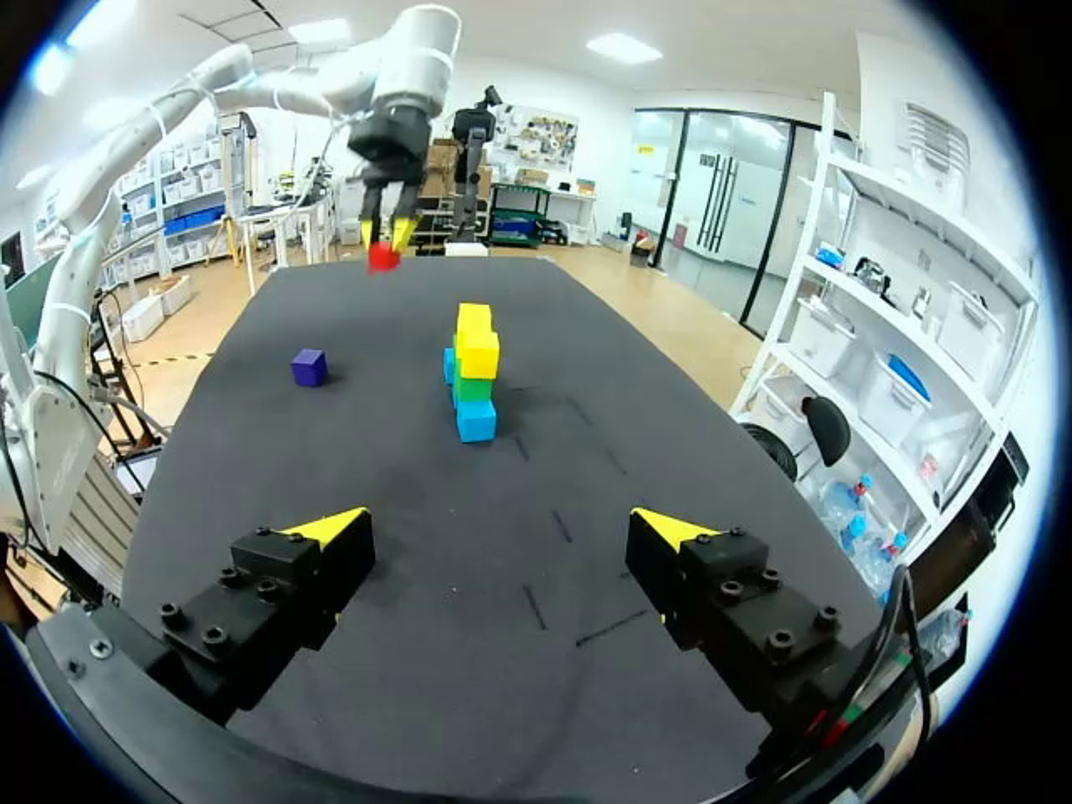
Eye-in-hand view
Input: If x runs from the photo's left edge rightward, is the purple cube at pixel (310,364)'s x minus the yellow cube at pixel (478,347)'s x positive?
Output: no
Input: If the image were flipped left-to-right, on which side of the purple cube at pixel (310,364) would the yellow cube at pixel (478,347) be, left or right?
Output: left
